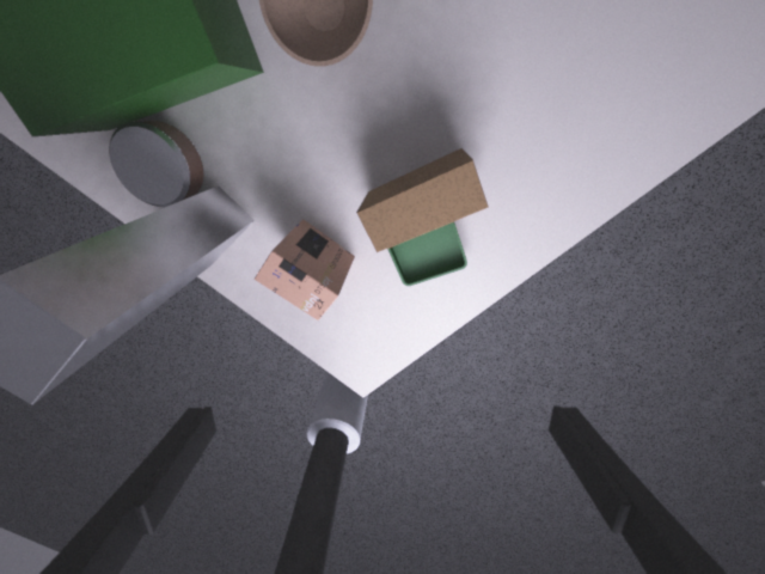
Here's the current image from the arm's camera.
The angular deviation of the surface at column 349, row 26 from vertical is 48°.
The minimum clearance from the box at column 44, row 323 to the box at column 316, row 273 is 4.6 centimetres.
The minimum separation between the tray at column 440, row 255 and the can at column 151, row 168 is 22.1 centimetres.
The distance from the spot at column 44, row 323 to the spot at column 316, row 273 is 19.1 centimetres.
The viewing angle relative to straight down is 29°.
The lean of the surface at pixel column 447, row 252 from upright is 90°.
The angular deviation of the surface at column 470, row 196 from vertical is 90°.
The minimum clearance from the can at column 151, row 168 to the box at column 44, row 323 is 1.1 centimetres.
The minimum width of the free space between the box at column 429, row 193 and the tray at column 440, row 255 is 1.4 centimetres.
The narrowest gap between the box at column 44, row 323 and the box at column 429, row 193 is 14.3 centimetres.
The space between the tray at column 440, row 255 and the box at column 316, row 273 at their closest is 4.5 centimetres.
